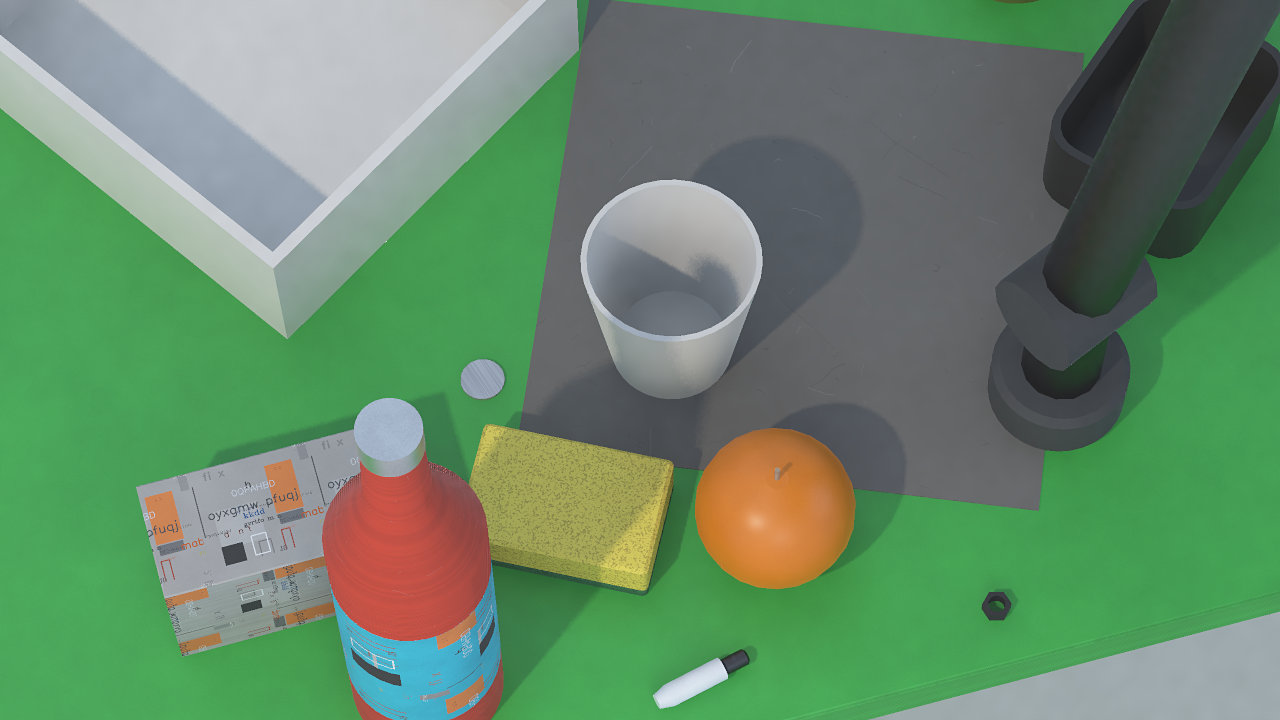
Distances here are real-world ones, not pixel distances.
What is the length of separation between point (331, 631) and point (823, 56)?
0.418m

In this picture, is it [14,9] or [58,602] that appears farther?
[14,9]

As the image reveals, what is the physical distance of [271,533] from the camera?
75.17 inches

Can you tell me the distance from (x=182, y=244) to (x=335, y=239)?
9.2 centimetres

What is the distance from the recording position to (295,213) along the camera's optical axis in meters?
2.071

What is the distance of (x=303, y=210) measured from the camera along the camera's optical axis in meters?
2.072

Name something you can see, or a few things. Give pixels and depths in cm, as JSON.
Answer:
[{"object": "bottle", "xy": [412, 579], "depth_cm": 176.3}, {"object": "sponge", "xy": [572, 508], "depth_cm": 196.6}]

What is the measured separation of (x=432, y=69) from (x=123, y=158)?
0.189 metres

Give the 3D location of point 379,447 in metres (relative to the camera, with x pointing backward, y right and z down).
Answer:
(-1.684, -0.112, 0.038)

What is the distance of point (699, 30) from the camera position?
2121mm

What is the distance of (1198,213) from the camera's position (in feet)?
6.626

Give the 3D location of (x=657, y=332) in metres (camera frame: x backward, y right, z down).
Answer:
(-2.037, 0.009, -0.014)

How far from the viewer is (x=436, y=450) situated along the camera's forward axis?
2.014 metres

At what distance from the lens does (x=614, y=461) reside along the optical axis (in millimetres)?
1977

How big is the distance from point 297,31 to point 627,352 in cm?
29.0

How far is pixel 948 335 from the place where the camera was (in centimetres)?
204.0
